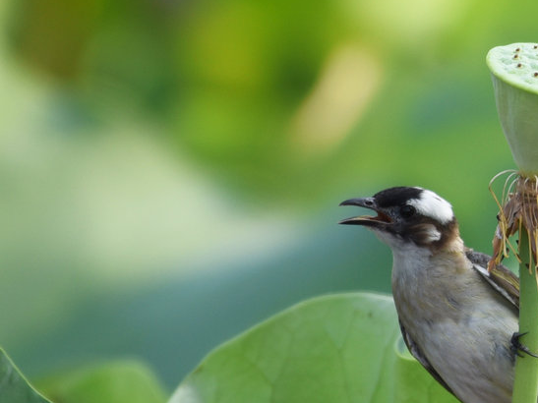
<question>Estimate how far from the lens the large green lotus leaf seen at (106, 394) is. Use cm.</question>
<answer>The large green lotus leaf seen at (106, 394) sits about 101.9 centimetres away.</answer>
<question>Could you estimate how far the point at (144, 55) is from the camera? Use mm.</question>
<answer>Close to 1789 millimetres.</answer>
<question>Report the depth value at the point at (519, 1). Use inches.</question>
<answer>The camera is 69.9 inches from the point at (519, 1).</answer>
